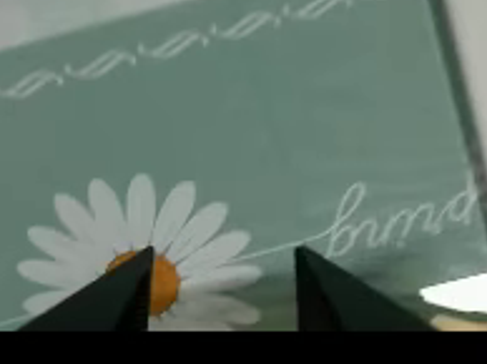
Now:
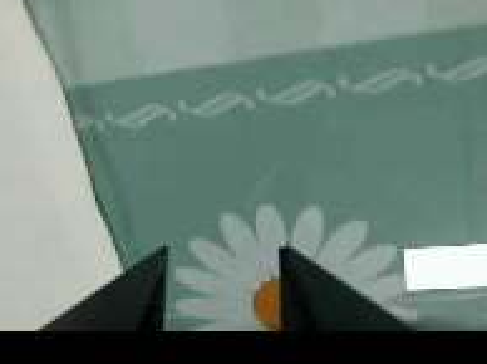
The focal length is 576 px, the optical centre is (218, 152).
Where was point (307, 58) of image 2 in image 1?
[115, 27]
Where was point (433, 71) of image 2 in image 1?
[225, 28]
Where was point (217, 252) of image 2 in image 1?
[55, 237]
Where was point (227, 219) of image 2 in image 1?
[59, 200]
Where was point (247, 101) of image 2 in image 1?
[65, 75]
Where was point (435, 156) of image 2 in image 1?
[243, 108]
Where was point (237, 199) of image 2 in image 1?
[68, 176]
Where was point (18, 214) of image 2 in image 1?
out of view
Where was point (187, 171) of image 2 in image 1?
[14, 154]
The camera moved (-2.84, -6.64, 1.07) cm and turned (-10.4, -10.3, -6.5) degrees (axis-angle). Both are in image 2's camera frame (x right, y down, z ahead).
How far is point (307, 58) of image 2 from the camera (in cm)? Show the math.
In image 1: (115, 27)
Lens distortion: small
Corrected for the turn = (115, 27) rotated by (10.4, 10.3, 6.5) degrees = (238, -91)
Shift in y = -91 - 58 = -149 px
Pixels from centre = -91 - 152 = -243 px
Depth = (focal length * move down - pixels from centre * move ahead) / shift = (576 * (-6.64) - (-243) * 1.07) / (-149) = (-3824.64 - (-260.01)) / (-149) = -3564.63 / (-149) = 23.9 cm
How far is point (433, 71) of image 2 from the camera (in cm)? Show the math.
In image 1: (225, 28)
Lens distortion: small
Corrected for the turn = (225, 28) rotated by (10.4, 10.3, 6.5) degrees = (355, -83)
Shift in y = -83 - 71 = -154 px
Pixels from centre = -83 - 152 = -235 px
Depth = (focal length * move down - pixels from centre * move ahead) / shift = (576 * (-6.64) - (-235) * 1.07) / (-154) = (-3824.64 - (-251.45)) / (-154) = -3573.19 / (-154) = 23.2 cm
